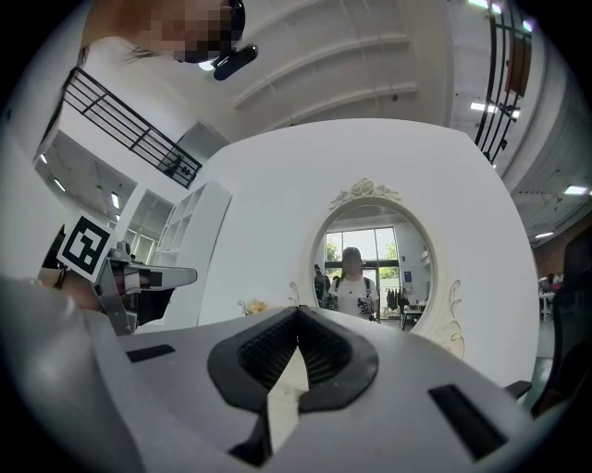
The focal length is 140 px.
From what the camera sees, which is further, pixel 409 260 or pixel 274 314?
pixel 409 260

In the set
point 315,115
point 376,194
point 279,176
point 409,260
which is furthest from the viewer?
point 315,115

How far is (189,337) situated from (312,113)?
5.248 metres

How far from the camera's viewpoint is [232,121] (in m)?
3.646

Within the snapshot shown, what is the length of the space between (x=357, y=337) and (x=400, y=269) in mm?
506

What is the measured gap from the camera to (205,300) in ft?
2.743

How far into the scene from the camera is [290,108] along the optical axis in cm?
347.6

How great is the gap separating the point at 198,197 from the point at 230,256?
735 millimetres

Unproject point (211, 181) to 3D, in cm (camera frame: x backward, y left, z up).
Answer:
(-101.9, 70.1, 47.0)

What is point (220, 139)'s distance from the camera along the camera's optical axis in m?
3.617

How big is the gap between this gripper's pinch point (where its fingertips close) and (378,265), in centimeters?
48.6

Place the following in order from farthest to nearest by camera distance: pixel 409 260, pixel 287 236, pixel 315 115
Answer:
pixel 315 115 > pixel 287 236 > pixel 409 260

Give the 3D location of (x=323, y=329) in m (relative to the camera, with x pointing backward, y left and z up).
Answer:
(-0.075, -0.017, -0.055)

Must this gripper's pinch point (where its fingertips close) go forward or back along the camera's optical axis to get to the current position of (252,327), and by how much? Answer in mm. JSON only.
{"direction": "back", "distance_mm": 35}

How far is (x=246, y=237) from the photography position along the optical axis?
2.783 feet

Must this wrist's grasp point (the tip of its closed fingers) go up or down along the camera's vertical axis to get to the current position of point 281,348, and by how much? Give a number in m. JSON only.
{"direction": "down", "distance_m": 0.023}

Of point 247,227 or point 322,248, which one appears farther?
point 247,227

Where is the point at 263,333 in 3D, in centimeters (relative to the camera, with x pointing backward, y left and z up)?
(-6.7, 1.8, -5.3)

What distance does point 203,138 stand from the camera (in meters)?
3.361

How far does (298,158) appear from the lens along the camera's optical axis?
94.0 centimetres

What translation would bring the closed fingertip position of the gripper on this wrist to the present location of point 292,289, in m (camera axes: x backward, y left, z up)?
(-0.438, 0.005, -0.156)

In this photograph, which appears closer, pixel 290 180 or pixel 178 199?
pixel 290 180

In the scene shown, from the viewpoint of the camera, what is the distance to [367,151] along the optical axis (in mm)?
679

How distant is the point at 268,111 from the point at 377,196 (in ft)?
16.903

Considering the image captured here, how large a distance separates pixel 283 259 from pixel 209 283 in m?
0.642

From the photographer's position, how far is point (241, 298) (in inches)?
26.77

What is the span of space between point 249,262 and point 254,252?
6.5 centimetres
